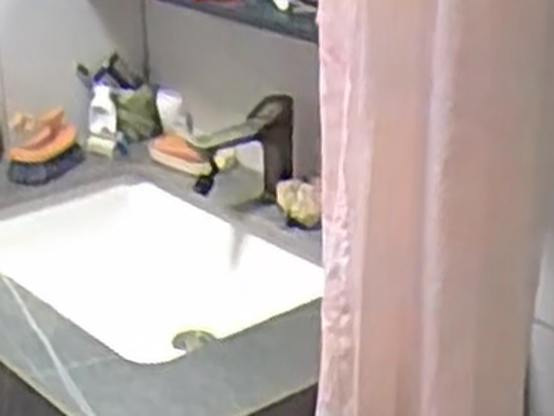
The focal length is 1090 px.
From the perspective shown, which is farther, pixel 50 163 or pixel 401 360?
pixel 50 163

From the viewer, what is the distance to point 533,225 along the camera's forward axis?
3.510 ft

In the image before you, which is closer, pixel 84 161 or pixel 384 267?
pixel 384 267

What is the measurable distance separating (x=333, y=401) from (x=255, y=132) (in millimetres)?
478

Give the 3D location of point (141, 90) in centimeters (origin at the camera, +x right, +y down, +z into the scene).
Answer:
(-22.4, -19.5, 181.1)

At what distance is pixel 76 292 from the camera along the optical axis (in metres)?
1.622

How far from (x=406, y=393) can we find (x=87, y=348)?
1.129ft

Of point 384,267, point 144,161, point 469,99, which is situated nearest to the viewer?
point 469,99

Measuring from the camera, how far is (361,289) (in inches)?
40.12

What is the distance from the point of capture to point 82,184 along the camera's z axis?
67.09 inches

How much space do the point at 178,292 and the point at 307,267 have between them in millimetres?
219

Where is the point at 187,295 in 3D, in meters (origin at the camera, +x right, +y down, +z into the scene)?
(-0.124, 0.121, 1.513)

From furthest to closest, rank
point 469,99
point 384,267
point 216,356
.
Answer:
point 216,356
point 384,267
point 469,99

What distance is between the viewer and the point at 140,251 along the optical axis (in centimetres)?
158.9

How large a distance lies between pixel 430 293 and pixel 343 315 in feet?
0.268

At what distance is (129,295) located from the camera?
61.78 inches

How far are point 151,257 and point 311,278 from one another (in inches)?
11.52

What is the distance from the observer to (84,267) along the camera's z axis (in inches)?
64.29

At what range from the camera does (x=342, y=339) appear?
3.337 feet

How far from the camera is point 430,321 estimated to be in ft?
3.302

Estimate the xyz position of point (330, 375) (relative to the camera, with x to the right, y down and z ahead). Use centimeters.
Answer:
(5.1, 16.0, 104.3)

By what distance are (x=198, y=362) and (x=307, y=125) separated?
1.560 feet

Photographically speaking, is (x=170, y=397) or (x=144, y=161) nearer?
(x=170, y=397)
